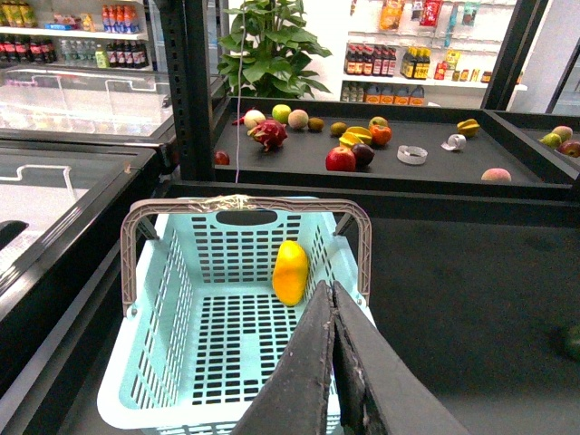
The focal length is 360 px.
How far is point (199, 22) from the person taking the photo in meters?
0.768

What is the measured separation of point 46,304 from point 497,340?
0.753 m

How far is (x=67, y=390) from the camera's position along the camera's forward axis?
483mm

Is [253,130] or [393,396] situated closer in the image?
[393,396]

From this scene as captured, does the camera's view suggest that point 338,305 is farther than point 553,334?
No

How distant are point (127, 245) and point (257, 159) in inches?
35.34

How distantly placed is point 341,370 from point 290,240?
61.9 cm

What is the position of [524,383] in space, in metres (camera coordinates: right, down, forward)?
(0.372, 0.287, 0.588)

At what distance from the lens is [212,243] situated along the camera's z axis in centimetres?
68.0

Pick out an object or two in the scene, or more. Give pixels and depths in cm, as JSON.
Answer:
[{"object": "mango", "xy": [291, 271], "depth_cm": 66.3}]

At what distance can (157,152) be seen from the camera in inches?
36.24

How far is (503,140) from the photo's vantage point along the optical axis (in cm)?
153.5

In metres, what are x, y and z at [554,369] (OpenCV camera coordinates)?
(0.439, 0.275, 0.615)

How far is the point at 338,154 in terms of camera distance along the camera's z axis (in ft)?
3.930

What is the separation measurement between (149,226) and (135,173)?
1.255 feet

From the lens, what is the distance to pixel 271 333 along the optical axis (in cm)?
63.9

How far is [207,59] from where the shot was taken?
83.4 cm

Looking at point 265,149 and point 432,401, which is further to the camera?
point 265,149
